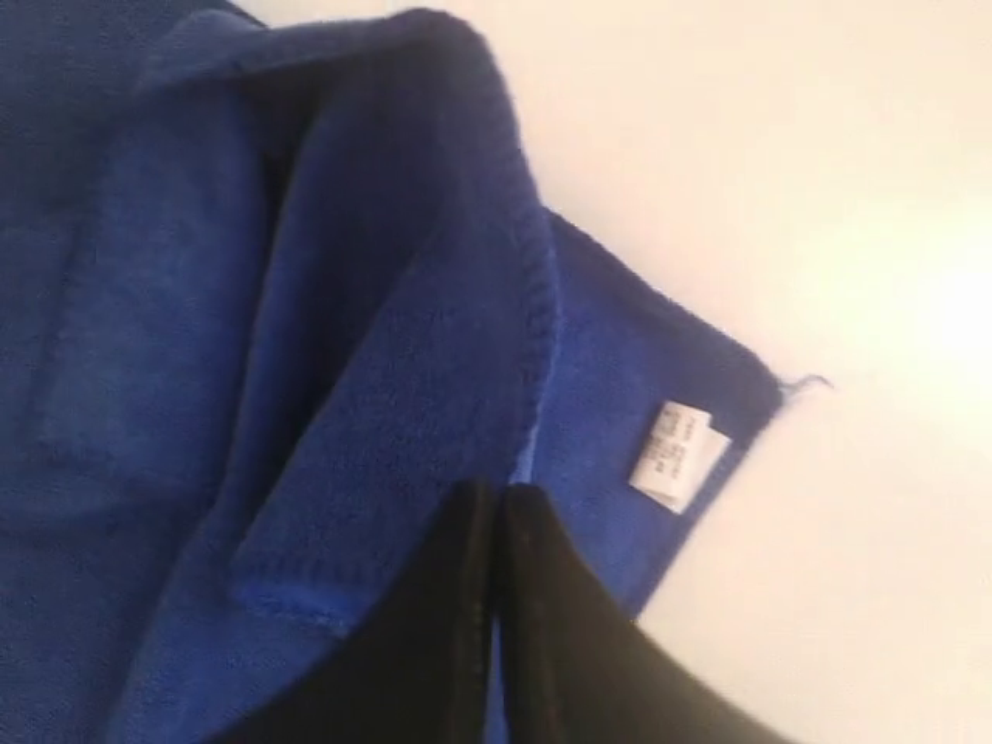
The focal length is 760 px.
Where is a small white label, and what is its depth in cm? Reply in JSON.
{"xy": [684, 450], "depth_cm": 21.1}
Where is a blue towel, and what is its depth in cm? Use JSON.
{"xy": [298, 301], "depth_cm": 19.3}
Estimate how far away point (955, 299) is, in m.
0.225
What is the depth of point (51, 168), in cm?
20.0
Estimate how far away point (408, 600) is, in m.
0.082
